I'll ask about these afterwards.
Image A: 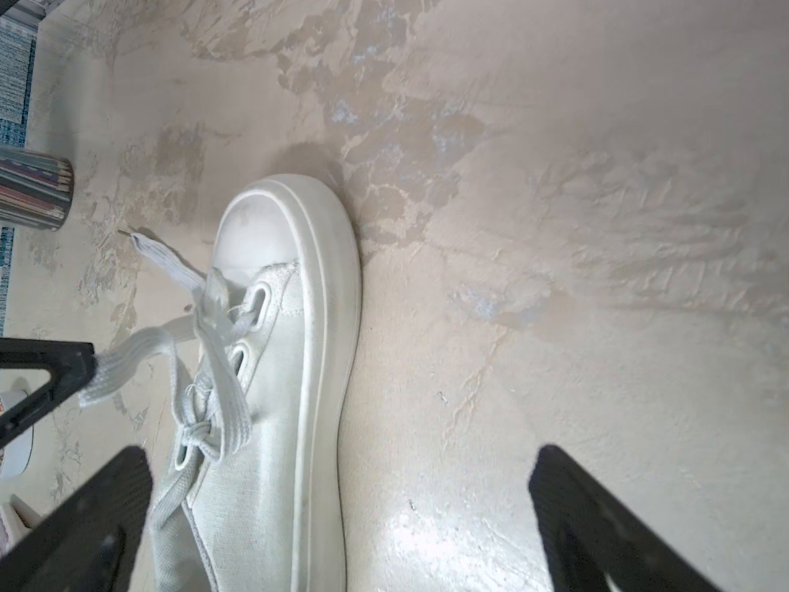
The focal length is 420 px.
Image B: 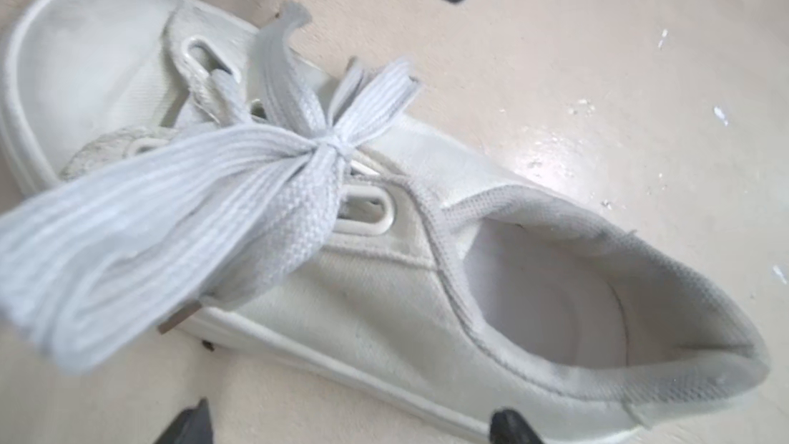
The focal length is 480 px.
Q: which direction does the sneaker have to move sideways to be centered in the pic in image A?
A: Right.
